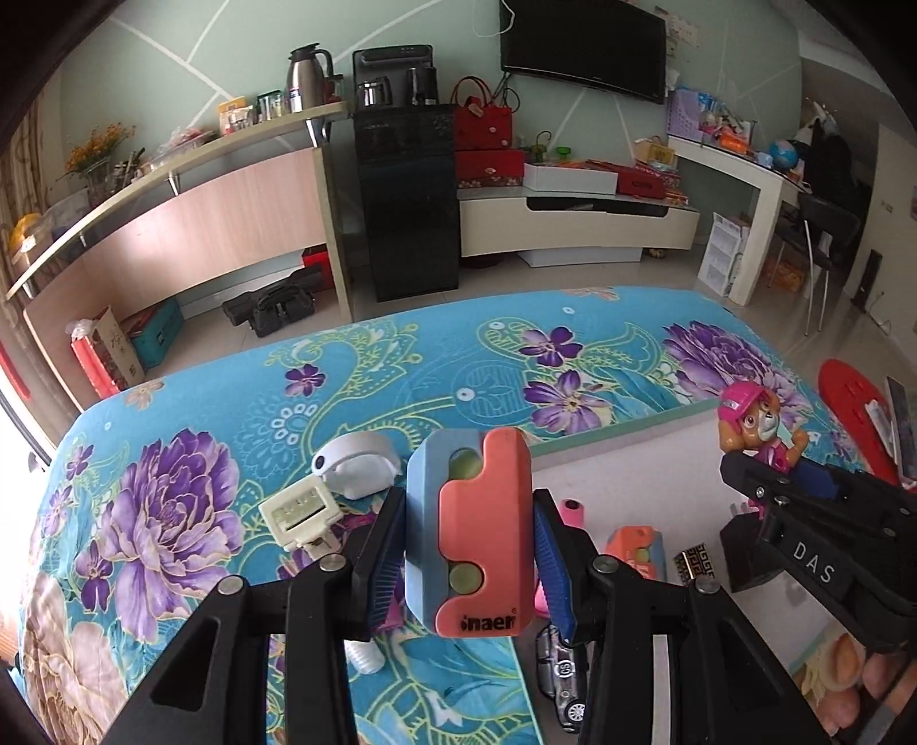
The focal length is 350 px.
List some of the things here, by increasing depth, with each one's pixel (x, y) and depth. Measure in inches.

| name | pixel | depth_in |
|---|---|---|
| black toy car | [562, 669] | 5.3 |
| white tray | [665, 476] | 9.4 |
| red handbag | [480, 124] | 41.4 |

